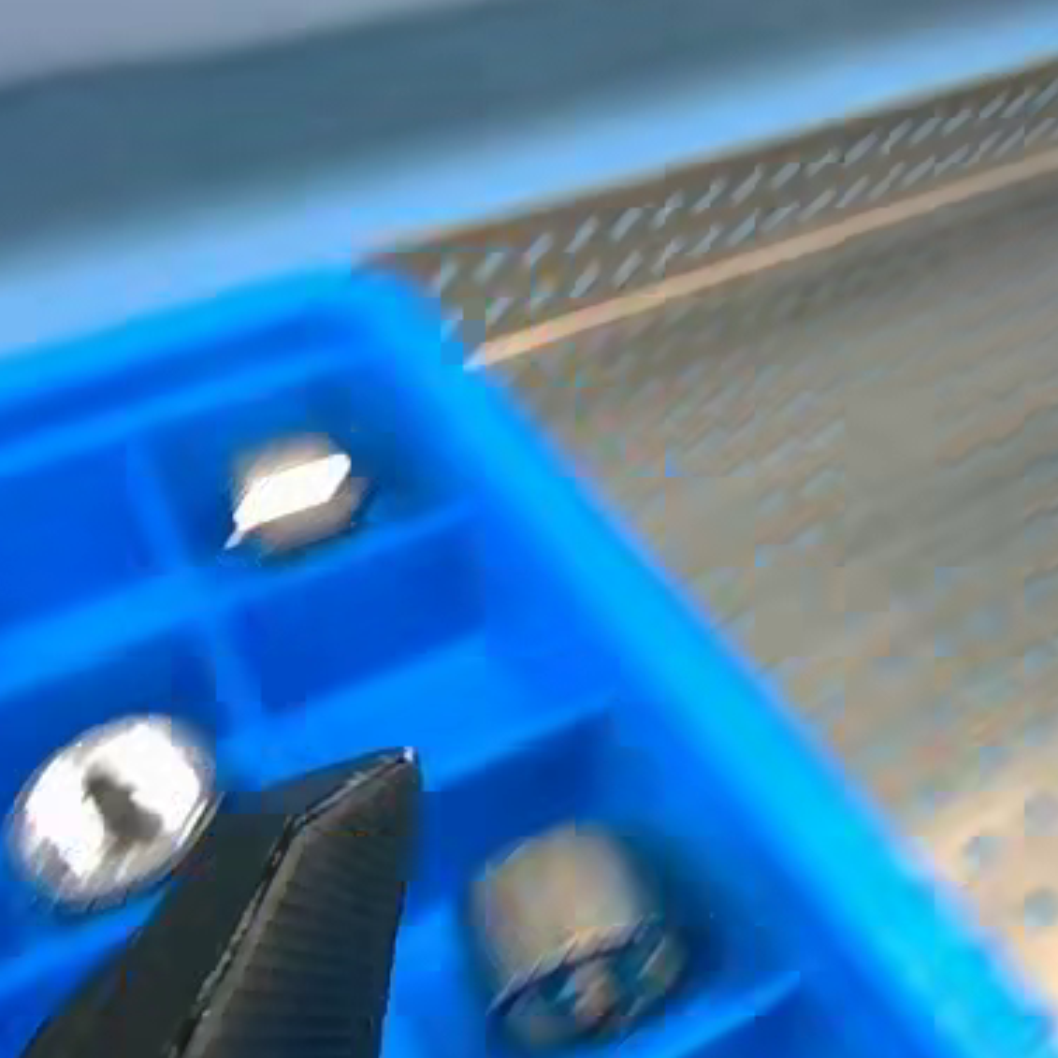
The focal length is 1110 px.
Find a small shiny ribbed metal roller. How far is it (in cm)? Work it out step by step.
Position in the image: (582, 947)
Endpoints: (516, 846), (618, 1031)
Apparent span = sqrt((618 - 516)**2 + (1031 - 846)**2) = 211 px
Real span ~ 3.2 cm
Distance = focal length * real span / apparent span = 1110 * 3.2 / 211 = 16.8 cm
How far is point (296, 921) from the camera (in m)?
0.075
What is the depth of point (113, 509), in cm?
22.8
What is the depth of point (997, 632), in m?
0.268
